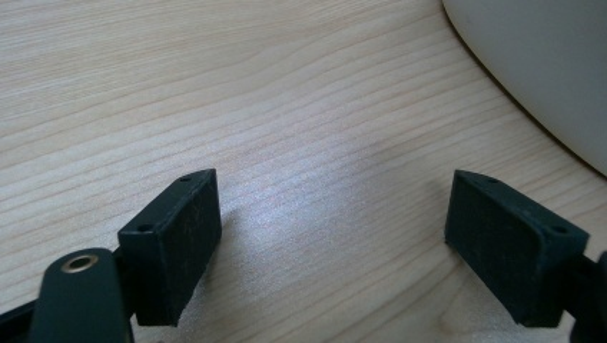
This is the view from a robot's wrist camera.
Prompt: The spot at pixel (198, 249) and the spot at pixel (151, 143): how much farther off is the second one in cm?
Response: about 4.3 cm

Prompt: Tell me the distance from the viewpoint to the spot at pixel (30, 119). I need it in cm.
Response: about 12.4 cm

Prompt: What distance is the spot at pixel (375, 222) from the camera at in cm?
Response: about 10.5 cm

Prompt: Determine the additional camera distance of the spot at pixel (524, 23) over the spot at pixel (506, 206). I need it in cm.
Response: about 4.3 cm

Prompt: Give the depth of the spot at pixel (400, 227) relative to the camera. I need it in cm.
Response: about 10.4 cm

